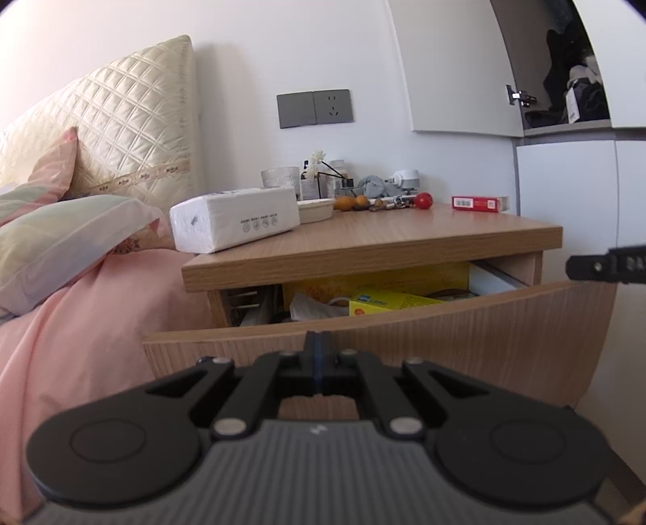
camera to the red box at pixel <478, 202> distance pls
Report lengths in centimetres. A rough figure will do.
40cm
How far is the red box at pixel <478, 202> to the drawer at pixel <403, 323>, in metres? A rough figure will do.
0.33m
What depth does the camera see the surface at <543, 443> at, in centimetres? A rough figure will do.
4cm
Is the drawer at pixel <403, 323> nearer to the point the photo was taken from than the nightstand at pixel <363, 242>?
Yes
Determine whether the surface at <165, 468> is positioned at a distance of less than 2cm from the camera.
No
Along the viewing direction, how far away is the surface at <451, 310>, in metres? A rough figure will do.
0.16m
